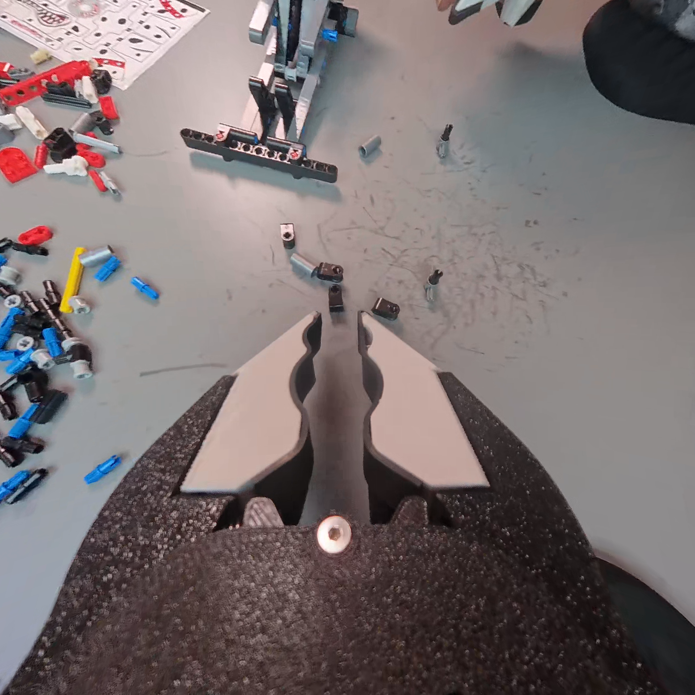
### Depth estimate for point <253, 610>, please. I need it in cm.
4.3 cm

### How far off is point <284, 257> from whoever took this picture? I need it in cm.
18.0 cm

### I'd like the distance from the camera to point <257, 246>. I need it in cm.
18.1 cm

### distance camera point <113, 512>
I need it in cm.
5.8 cm

